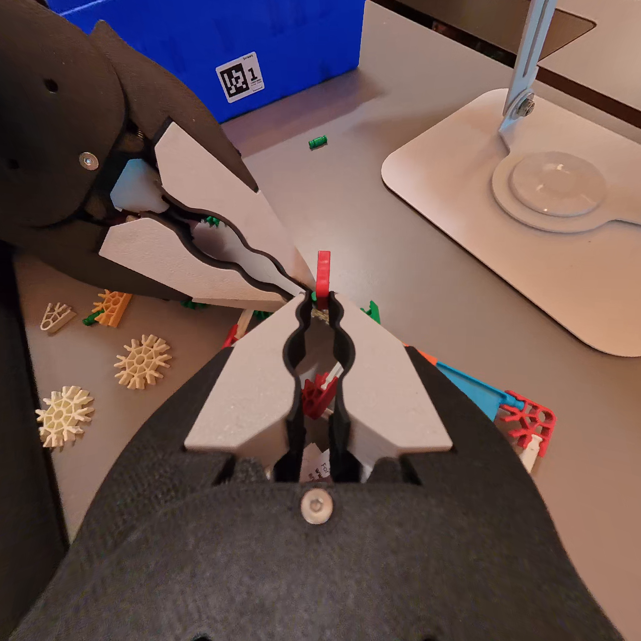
Q1. Need depth of the orange connector seen at column 113, row 307 from the camera.
A1. 20.5 centimetres

Q2. Which one's further back, pixel column 620, row 583 or the blue bin seen at column 294, row 41?
A2. the blue bin seen at column 294, row 41

Q3. The short green rod seen at column 317, row 141 is further than pixel column 480, row 307 by how much?
A3. 7.2 centimetres

Q4. what is distance of pixel column 15, row 416 to the camera
A4. 17.1 centimetres

